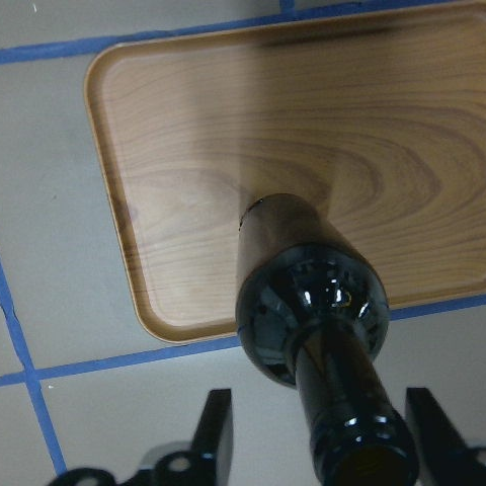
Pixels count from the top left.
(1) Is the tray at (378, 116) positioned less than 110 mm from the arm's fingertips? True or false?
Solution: False.
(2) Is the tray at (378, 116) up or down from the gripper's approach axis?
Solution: Up.
